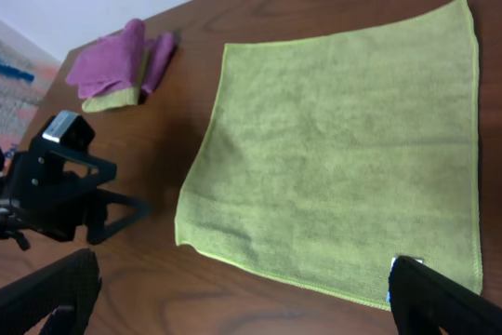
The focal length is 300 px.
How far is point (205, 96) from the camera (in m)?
0.473
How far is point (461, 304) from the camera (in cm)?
6.5
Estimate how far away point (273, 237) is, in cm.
30.9
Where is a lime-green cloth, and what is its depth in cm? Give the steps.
Position in the image: (329, 189)
Edges: (196, 159), (477, 153)
Size in pixels = sqrt((477 - 196)^2 + (159 - 153)^2) = 281 px
Physical size: about 29.8 cm
Distance from the camera = focal length * physical size / size in pixels = 300 * 29.8 / 281 = 31.8 cm
